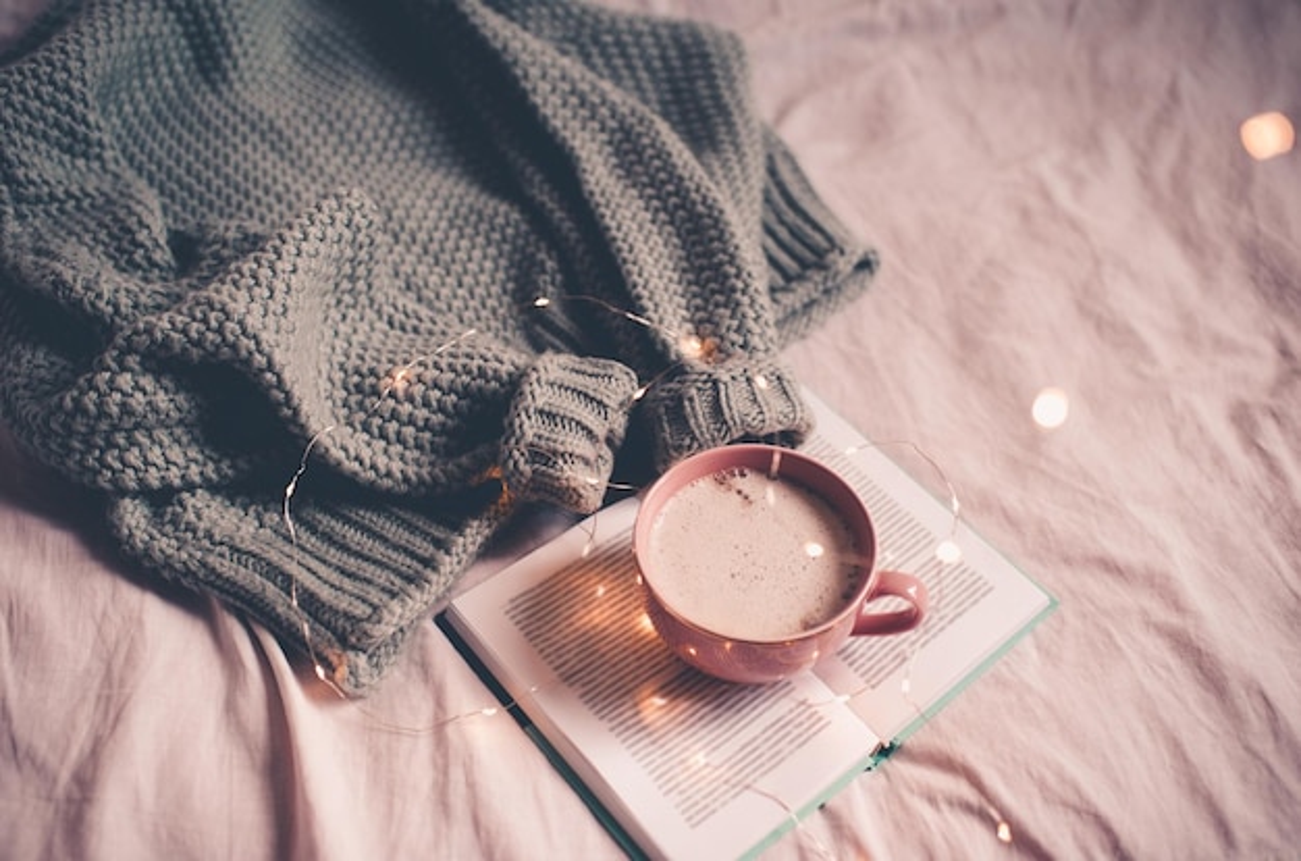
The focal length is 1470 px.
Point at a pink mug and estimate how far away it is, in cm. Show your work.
Location: (751, 545)
Opposite edges: (634, 525), (925, 610)
Apparent size = √((925 - 634)² + (610 - 525)²) = 303 px
True size ≈ 12.6 cm
Distance from the camera = focal length · true size / apparent size = 1470 · 12.6 / 303 = 61.1 cm
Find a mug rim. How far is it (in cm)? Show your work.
Location: (747, 458)
Opposite edges: (641, 500), (875, 556)
Apparent size = √((875 - 641)² + (556 - 500)²) = 241 px
True size ≈ 10.1 cm
Distance from the camera = focal length · true size / apparent size = 1470 · 10.1 / 241 = 61.6 cm
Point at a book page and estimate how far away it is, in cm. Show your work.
Location: (950, 585)
Opposite edges: (809, 394), (942, 701)
Apparent size = √((942 - 809)² + (701 - 394)²) = 335 px
True size ≈ 15.0 cm
Distance from the camera = focal length · true size / apparent size = 1470 · 15.0 / 335 = 65.8 cm
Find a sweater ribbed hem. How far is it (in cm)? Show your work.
Location: (319, 562)
Opposite edges: (123, 545), (456, 575)
Apparent size = √((456 - 123)² + (575 - 545)²) = 334 px
True size ≈ 14.7 cm
Distance from the camera = focal length · true size / apparent size = 1470 · 14.7 / 334 = 64.7 cm
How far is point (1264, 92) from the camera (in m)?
0.836
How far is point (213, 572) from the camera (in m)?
0.641
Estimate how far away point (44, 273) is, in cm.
66.4
